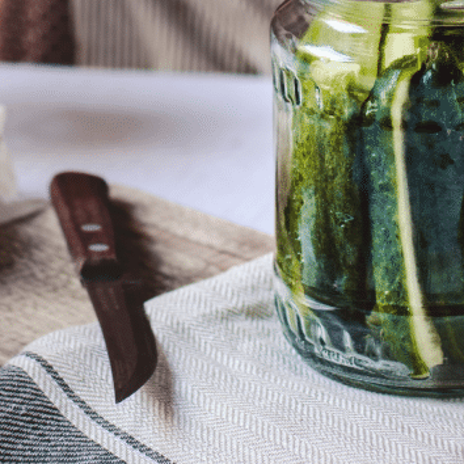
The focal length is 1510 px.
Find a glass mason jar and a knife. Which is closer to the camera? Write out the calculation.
Glass mason jar: at (417, 142), depth: about 41.3 cm
Knife: at (104, 277), depth: about 50.5 cm
Comparison: 41.3 < 50.5
Closer: glass mason jar
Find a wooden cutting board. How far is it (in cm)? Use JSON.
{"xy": [28, 292], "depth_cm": 53.3}
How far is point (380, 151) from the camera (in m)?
0.417
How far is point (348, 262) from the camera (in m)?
0.431
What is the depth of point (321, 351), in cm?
45.2
